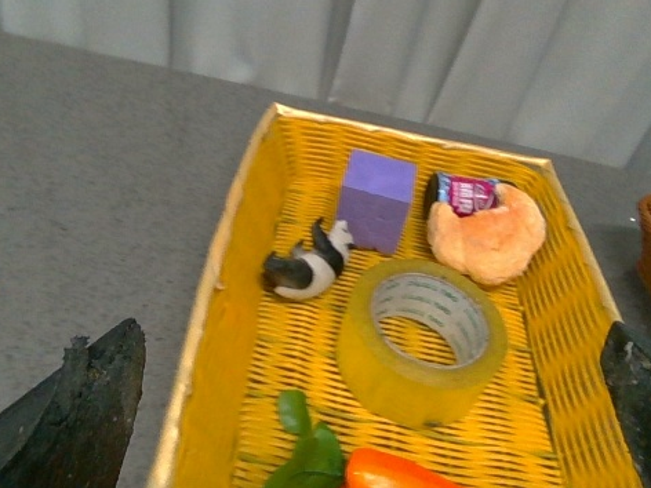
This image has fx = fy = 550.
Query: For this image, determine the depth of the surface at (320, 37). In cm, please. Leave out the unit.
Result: 61.6
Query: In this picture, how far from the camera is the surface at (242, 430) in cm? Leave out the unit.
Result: 33.5
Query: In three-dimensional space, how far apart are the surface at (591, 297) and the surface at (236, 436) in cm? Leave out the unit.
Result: 27.6
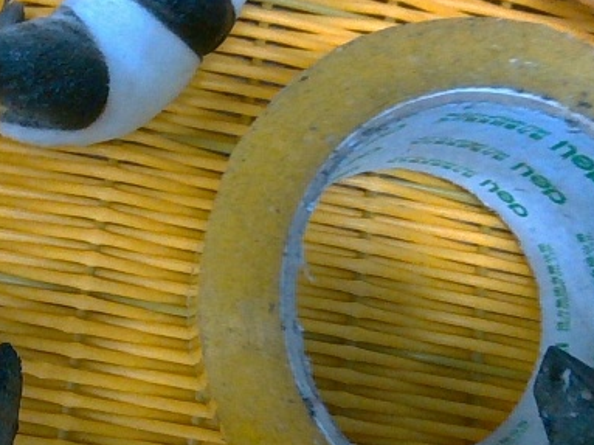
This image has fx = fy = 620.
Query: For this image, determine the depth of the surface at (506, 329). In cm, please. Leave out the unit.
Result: 16.6
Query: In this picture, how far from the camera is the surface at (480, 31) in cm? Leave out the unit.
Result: 12.5
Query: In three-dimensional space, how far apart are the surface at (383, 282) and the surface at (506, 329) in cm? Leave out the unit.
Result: 3.4
